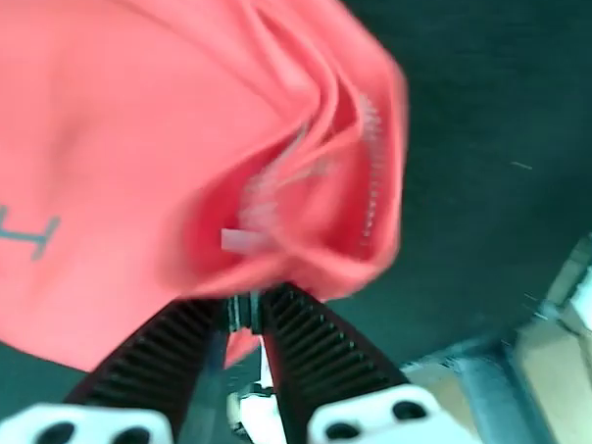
**Question:** Distance from the surface at column 358, row 379 to the surface at column 123, row 366? Tell me briefly.
**Answer:** Around 2 in, point to point.

**Question:** Find the real distance, not the image one, between the surface at column 378, row 20 and the surface at column 45, row 435. Answer in a sentence.
**Answer:** That's roughly 5 in.

**Question:** Please tell me the depth of the surface at column 378, row 20 as seen from the camera. Answer in a sentence.
**Answer:** The surface at column 378, row 20 sits about 5 in away.

**Question:** what depth is the surface at column 45, row 435 at
Tell me briefly.
**Answer:** Estimated at 3 in.

**Question:** How far is the surface at column 110, row 372 from where the picture was taken? Tell me briefly.
**Answer:** Approximately 3 in.

**Question:** From the camera, how far is the surface at column 357, row 416? Tell me briefly.
**Answer:** 3 in from the camera.

**Question:** From the surface at column 36, row 427, how far is the surface at column 357, row 416? Tell me briefly.
**Answer:** roughly 2 in

**Question:** Where along the depth axis is the surface at column 358, row 379, counting from the camera? Answer in a sentence.
**Answer:** Its depth is about 3 in.

